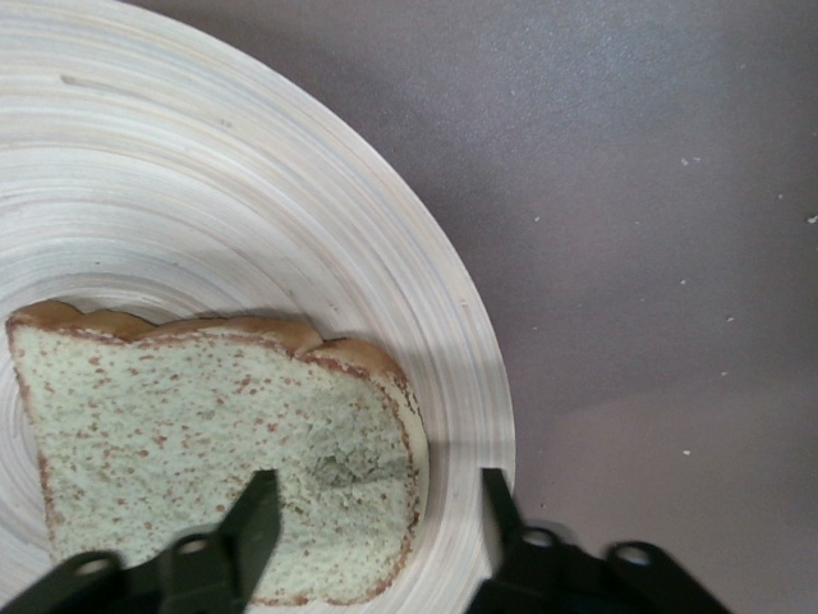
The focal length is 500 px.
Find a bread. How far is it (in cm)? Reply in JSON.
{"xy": [155, 418], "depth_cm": 17.3}
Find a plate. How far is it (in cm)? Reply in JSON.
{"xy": [177, 184], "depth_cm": 15.9}
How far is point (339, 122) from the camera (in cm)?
13.9
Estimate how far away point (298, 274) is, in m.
0.171
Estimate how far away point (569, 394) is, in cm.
21.1
